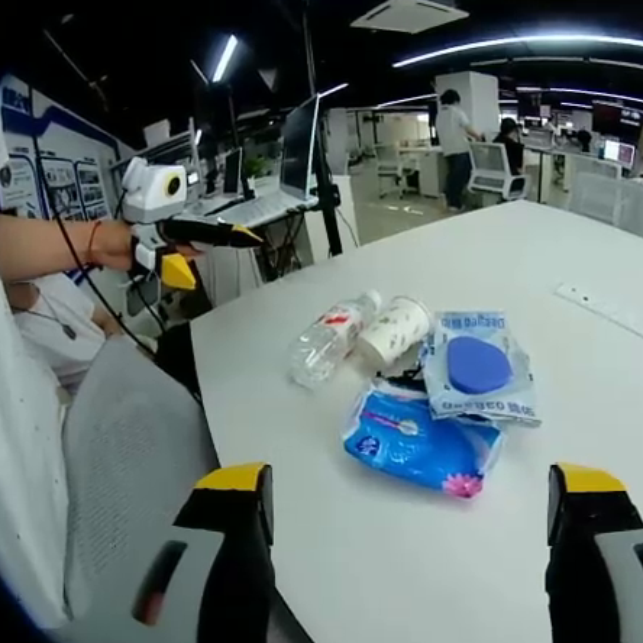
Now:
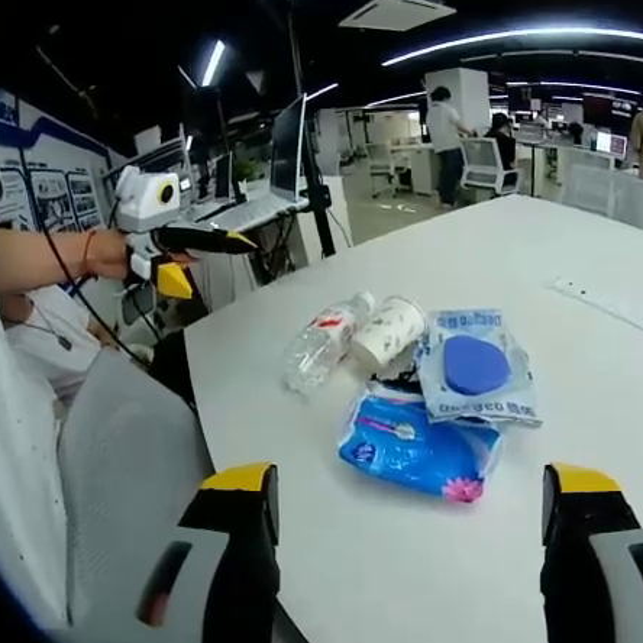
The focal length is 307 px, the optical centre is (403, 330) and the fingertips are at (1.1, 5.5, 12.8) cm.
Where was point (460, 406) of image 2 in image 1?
[463, 404]
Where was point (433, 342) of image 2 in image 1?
[438, 342]
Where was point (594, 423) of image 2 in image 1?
[592, 425]
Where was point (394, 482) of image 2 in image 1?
[397, 476]
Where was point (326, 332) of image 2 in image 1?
[333, 329]
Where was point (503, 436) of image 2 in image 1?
[503, 434]
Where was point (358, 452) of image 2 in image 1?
[362, 445]
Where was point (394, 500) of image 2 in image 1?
[397, 493]
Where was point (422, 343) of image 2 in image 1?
[426, 343]
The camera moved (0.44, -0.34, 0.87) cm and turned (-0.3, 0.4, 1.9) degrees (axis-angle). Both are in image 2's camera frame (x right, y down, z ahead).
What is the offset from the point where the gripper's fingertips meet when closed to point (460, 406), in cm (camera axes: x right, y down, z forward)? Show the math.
Match in image 1: (463, 404)
Lens distortion: small
With the camera's turn undone = (463, 404) rotated by (0.3, -0.4, -1.9) degrees = (463, 400)
Parallax in y = 400 - 406 = -6 px, too small to triangulate
Depth ≈ 25.8 cm
Right of the camera ≈ 5.0 cm
Down from the camera ≈ 6.7 cm
From the fingertips = (right, down, depth) - fingertips = (5.0, 6.7, 25.8) - (1.1, 5.5, 12.8) = (3.9, 1.2, 13.0) cm
Would closing now pinch that exact spot? no
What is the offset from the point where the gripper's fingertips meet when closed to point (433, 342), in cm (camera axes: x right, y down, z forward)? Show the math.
Match in image 1: (438, 342)
Lens distortion: small
With the camera's turn undone = (438, 342) rotated by (0.3, -0.4, -1.9) degrees = (436, 339)
Parallax in x = 436 - 433 = 3 px, too small to triangulate
Depth ≈ 37.8 cm
Right of the camera = (x - centre x) · depth / focal length = (433 - 403) · 37.8 / 307 = 3.7 cm
Down from the camera = (y - centre y) · depth / focal length = (342 - 330) · 37.8 / 307 = 1.5 cm
From the fingertips = (right, down, depth) - fingertips = (3.7, 1.5, 37.8) - (1.1, 5.5, 12.8) = (2.6, -4.0, 25.0) cm
Would closing now pinch that exact spot? no
